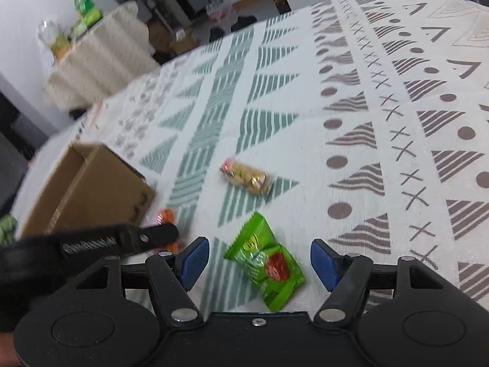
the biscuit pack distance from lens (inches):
8.6
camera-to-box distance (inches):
8.3
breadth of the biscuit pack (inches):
0.8
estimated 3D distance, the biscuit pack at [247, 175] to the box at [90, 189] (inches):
6.3
